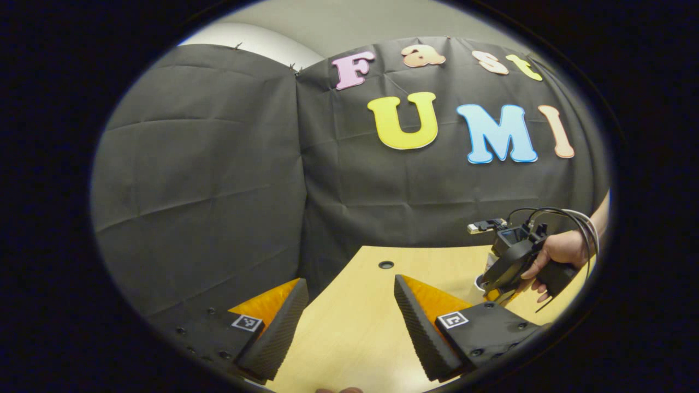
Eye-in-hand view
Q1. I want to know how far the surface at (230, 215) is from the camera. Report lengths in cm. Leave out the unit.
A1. 75.5

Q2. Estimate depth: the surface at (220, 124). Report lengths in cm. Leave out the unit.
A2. 69.4

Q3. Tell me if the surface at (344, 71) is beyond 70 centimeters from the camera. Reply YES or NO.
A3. YES

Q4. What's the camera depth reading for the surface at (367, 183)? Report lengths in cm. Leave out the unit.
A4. 101.4

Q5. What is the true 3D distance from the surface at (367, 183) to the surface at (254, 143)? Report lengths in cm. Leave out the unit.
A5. 75.4

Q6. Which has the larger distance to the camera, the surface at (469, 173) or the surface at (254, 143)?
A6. surface at (254, 143)

